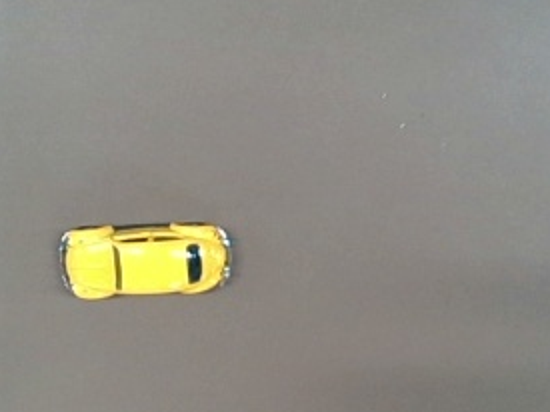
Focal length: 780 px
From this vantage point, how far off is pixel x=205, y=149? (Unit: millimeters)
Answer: It's roughly 518 millimeters from the lens.
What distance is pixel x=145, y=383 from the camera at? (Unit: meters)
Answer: Roughly 0.540 meters.
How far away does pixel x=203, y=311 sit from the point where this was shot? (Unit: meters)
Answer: Estimated at 0.534 meters.
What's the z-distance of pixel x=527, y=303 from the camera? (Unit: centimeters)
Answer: Roughly 54.5 centimeters from the viewpoint.
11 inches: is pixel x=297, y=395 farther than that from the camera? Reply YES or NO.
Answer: YES
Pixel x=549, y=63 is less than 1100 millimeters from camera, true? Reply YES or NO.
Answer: YES
